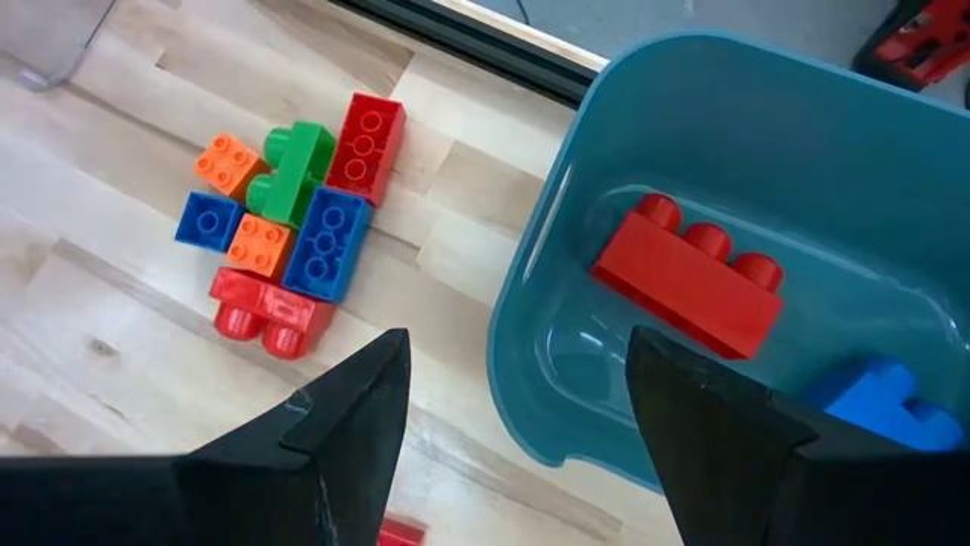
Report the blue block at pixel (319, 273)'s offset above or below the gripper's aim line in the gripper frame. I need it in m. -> down by 0.052
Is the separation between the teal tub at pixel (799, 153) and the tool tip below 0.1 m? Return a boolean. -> false
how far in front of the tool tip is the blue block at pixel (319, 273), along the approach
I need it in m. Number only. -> 0.183
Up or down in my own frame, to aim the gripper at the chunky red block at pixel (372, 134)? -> up
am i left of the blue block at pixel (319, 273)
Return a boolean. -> false
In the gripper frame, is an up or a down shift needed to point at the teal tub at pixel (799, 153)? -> up
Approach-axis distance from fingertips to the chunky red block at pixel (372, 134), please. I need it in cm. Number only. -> 21.9
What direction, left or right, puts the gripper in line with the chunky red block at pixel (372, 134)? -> left
